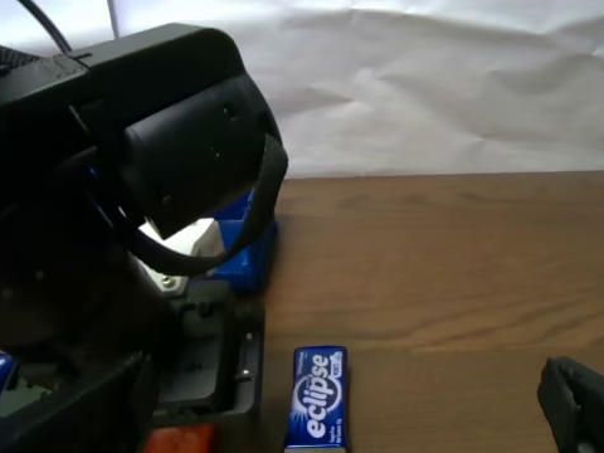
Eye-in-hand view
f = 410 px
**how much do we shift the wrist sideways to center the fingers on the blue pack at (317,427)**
2.3 cm left

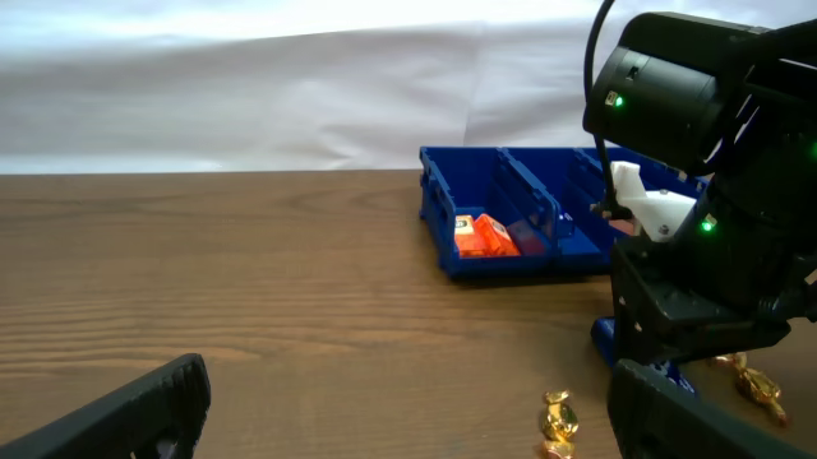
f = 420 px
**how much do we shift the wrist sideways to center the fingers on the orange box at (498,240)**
7.9 cm right

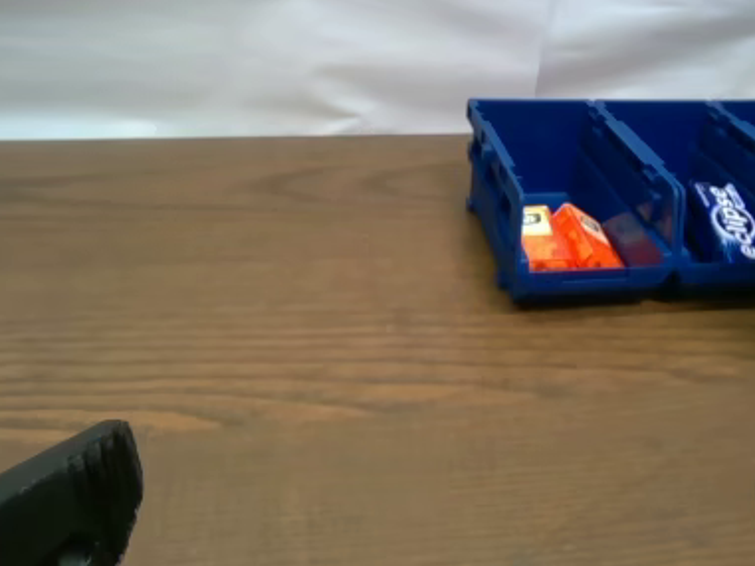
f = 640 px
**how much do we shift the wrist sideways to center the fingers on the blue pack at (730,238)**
17.3 cm right

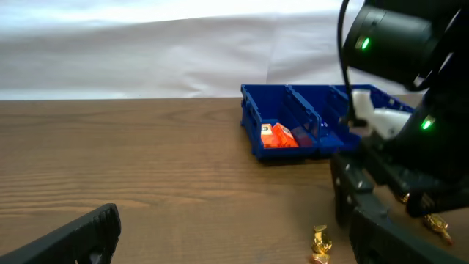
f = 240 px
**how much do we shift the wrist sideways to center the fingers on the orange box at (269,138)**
4.9 cm right

